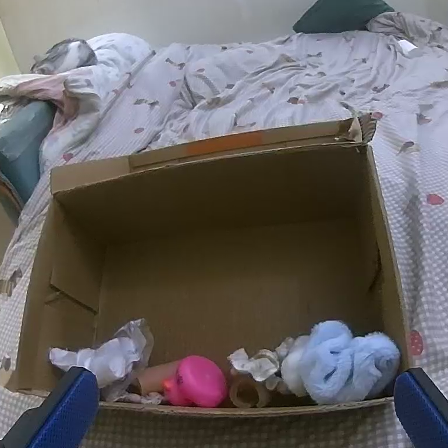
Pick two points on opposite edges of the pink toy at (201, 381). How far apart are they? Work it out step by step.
Real span ≈ 4.9 cm
Edges: (164, 381), (225, 381)
Apparent span = 225 − 164 = 61 px
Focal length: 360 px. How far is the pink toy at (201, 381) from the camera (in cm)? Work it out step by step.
Depth = focal length × real span ÷ apparent span = 360 × 4.9 ÷ 61 = 28.9 cm
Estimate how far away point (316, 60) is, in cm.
109.5
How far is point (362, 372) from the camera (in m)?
0.20
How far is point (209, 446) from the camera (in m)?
0.24
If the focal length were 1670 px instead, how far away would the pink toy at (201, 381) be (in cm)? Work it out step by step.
Depth = focal length × real span ÷ apparent span = 1670 × 4.9 ÷ 61 = 134.1 cm
